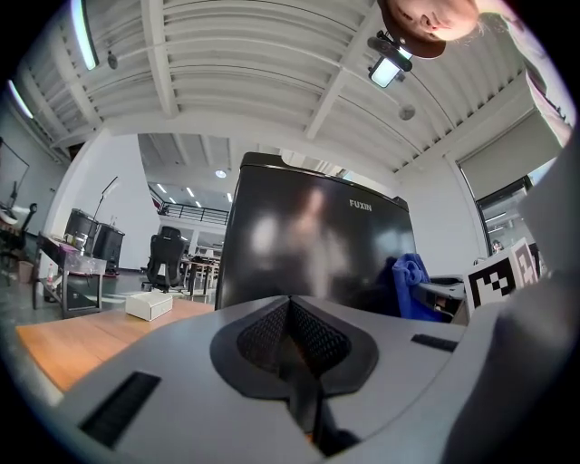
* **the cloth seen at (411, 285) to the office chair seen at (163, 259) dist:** 229.0 cm.
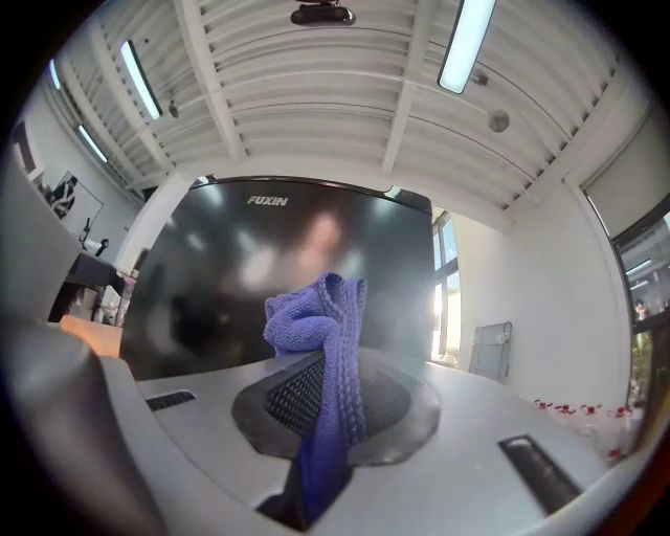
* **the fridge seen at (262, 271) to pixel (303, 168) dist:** 201.1 cm.
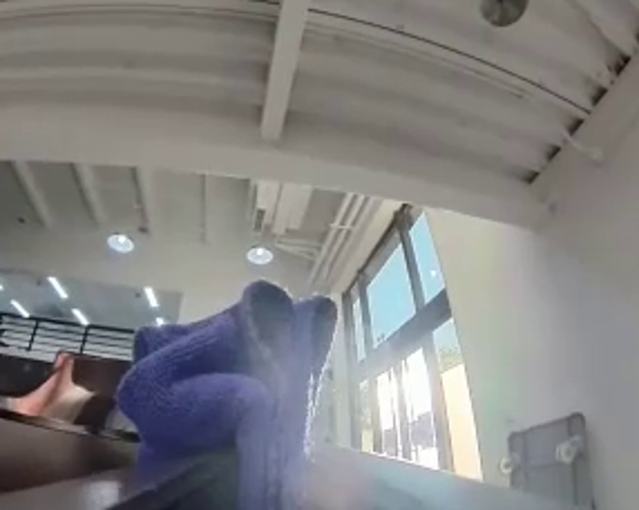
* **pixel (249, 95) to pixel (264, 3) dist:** 49.2 cm.
